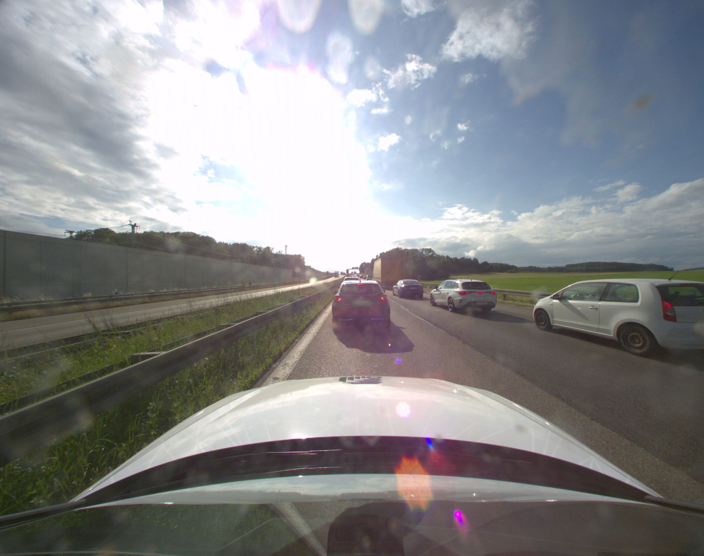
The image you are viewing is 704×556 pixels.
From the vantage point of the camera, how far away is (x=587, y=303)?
6.10m

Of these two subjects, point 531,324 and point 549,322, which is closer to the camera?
point 549,322

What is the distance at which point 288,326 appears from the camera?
7.30 meters

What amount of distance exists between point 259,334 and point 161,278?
36.5 m

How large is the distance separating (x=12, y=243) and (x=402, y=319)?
28.8m

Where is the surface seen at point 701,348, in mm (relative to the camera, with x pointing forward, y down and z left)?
(5125, 1388, -6696)

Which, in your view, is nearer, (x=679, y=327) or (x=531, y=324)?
(x=679, y=327)

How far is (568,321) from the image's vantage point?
658 cm

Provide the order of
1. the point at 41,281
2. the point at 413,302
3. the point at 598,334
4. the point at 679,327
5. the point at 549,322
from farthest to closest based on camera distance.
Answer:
the point at 41,281
the point at 413,302
the point at 549,322
the point at 598,334
the point at 679,327

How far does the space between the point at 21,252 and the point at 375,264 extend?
117ft

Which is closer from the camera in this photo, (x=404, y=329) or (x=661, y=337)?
(x=661, y=337)

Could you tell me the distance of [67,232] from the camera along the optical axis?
54639 millimetres

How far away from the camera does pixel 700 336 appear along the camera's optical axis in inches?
182

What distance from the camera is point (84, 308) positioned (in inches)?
714

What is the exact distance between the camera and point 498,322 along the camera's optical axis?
28.2 feet

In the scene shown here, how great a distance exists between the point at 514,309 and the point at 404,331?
792cm

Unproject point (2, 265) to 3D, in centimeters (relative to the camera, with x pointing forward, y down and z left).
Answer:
(1871, -79, 2517)

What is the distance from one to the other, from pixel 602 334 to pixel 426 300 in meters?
11.4

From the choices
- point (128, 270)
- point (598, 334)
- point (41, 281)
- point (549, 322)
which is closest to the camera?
point (598, 334)

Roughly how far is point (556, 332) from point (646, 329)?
2.26m

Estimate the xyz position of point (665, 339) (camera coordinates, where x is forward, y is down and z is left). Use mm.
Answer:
(4691, 1113, -5490)

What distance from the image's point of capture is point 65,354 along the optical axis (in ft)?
12.4

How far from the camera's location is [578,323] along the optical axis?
6273mm
